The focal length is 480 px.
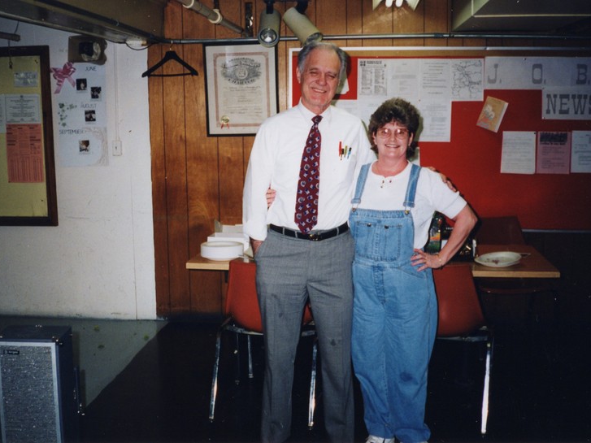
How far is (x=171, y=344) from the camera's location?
375 cm

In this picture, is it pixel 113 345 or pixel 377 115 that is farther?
pixel 113 345

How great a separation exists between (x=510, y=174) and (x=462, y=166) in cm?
39

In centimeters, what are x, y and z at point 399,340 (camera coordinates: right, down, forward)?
(46, 53, 215)

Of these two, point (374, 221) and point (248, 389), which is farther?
point (248, 389)

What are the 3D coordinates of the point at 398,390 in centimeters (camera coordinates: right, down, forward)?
(47, 77, 221)

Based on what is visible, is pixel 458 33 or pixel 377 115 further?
pixel 458 33

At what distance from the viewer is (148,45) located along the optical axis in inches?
158

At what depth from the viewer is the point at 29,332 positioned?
2.03m

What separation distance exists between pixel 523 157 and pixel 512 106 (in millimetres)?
414

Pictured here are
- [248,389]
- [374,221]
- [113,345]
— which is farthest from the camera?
[113,345]

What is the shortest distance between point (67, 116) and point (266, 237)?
2841 mm

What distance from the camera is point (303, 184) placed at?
2141mm

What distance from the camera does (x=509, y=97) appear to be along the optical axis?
387 centimetres

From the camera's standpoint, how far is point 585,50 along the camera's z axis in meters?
3.79

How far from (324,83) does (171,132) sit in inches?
90.4

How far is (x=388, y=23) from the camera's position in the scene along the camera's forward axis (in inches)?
152

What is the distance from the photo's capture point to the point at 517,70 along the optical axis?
384 centimetres

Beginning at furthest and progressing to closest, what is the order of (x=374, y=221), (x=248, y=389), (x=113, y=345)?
(x=113, y=345)
(x=248, y=389)
(x=374, y=221)

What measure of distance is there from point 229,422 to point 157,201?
2.16 meters

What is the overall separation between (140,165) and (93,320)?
1.45m

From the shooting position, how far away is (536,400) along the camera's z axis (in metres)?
2.85

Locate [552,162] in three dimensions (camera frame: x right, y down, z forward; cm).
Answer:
(208, -47, 391)
